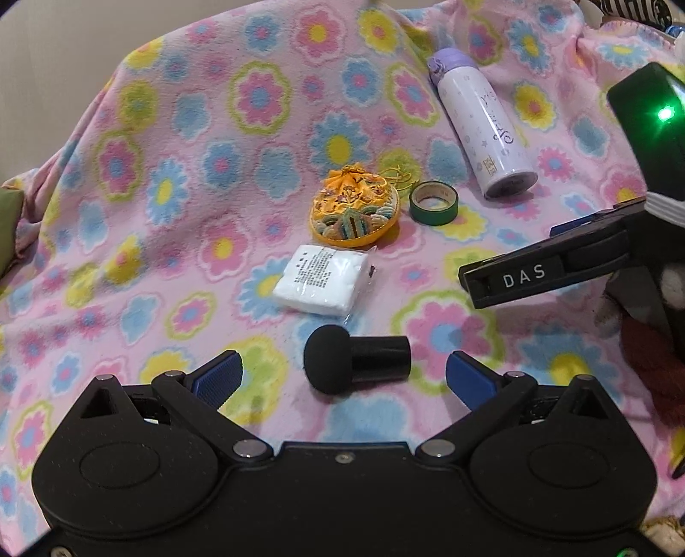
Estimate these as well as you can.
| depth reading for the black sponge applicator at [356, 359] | 15.7 cm. |
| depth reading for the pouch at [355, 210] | 25.1 cm. |
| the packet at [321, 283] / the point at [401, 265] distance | 7.2 cm. |
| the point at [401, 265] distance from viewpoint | 24.9 cm. |
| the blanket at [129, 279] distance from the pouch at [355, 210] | 24.2 cm. |
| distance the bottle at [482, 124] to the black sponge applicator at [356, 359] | 26.2 cm. |
